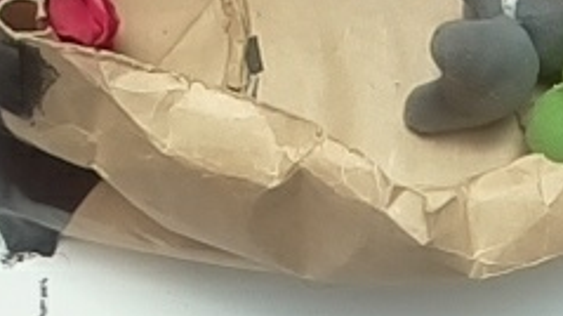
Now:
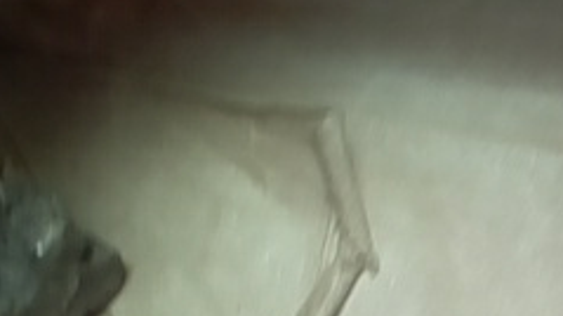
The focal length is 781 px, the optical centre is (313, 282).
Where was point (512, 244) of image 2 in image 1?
out of view
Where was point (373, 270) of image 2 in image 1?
out of view
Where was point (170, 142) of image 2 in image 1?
out of view
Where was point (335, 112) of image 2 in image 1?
out of view
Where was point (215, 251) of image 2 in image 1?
out of view
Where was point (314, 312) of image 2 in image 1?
out of view
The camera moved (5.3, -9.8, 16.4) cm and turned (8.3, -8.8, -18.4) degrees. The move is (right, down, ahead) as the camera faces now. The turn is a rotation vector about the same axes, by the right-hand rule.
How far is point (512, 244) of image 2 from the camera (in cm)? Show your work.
In image 1: out of view, so can't triangulate
Estimated depth: about 14.1 cm
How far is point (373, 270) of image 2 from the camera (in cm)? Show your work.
In image 1: out of view, so can't triangulate
Estimated depth: about 14.3 cm
